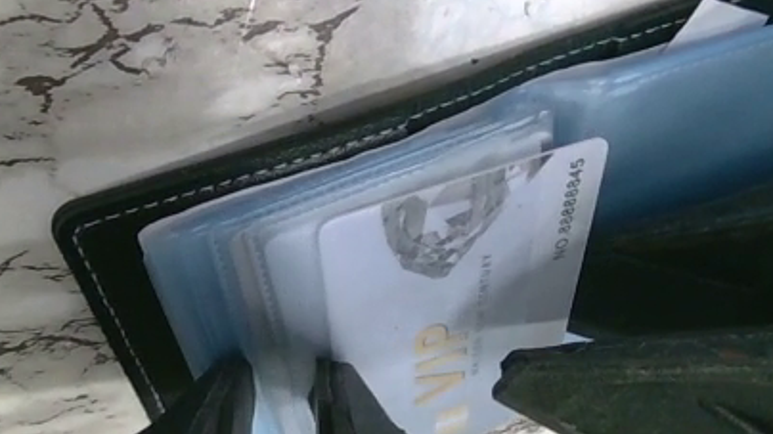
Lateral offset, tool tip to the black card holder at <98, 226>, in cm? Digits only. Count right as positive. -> -2.7
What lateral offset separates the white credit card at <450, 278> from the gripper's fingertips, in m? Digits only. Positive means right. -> +0.033
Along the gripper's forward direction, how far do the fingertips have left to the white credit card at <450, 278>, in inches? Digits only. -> 0.4
